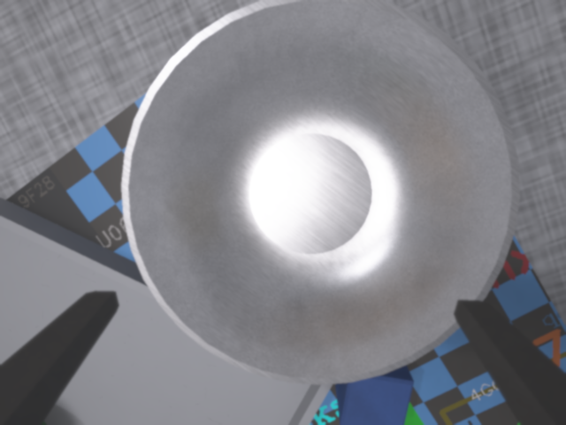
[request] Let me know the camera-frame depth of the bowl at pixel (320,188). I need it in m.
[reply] about 0.174 meters
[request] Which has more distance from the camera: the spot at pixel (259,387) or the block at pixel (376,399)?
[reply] the spot at pixel (259,387)
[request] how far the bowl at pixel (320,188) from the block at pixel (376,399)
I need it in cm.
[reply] about 11.2 centimeters
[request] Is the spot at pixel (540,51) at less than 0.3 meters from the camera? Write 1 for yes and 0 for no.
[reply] 1
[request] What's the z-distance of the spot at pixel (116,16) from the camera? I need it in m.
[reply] about 0.171 meters
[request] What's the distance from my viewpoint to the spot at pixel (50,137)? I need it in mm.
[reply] about 186 millimeters
